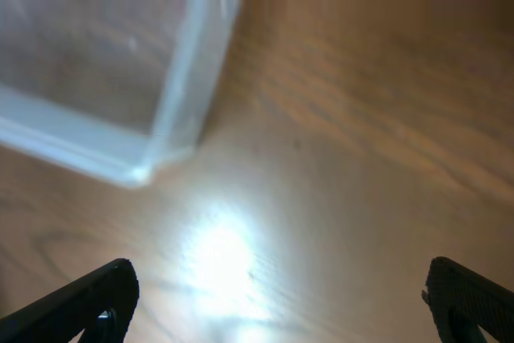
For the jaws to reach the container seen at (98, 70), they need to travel 17.2cm to the left, 3.6cm up and 23.5cm forward.
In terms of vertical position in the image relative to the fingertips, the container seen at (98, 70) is further up.
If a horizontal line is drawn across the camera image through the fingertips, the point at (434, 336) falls below it.
